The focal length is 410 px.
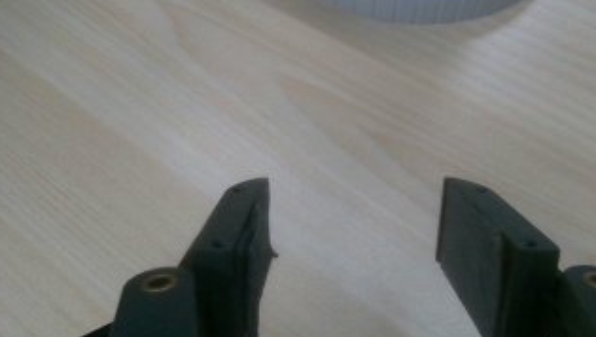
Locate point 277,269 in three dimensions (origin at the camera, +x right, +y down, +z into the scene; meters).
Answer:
(-0.008, 0.038, 0.154)

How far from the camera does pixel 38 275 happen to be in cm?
15.9

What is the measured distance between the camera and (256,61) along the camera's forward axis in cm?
20.1

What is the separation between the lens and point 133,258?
160 millimetres

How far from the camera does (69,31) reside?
218mm

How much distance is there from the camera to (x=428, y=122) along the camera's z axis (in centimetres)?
18.0

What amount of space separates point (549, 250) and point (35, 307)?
168 mm

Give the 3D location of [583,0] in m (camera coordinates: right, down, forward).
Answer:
(0.148, -0.087, 0.208)

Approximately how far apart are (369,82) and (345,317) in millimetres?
106

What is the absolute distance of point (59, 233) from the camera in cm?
16.6

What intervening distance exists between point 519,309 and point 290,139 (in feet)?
0.404

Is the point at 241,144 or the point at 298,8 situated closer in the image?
the point at 241,144

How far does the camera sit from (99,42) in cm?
21.3

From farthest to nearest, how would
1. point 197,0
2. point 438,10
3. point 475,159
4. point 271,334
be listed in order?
point 197,0 > point 438,10 > point 475,159 > point 271,334

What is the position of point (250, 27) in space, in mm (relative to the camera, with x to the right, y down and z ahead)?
(-24, -71, 212)

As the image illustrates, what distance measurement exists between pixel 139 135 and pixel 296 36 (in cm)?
8.9

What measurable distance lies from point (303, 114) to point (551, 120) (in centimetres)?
11.0

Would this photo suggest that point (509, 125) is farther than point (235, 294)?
Yes

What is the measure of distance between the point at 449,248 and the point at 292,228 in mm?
73

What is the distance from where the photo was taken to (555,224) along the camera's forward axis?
15.5 cm

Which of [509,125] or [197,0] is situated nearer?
[509,125]

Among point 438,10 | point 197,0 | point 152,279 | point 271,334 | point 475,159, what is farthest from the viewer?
point 197,0

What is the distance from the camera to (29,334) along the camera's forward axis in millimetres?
149
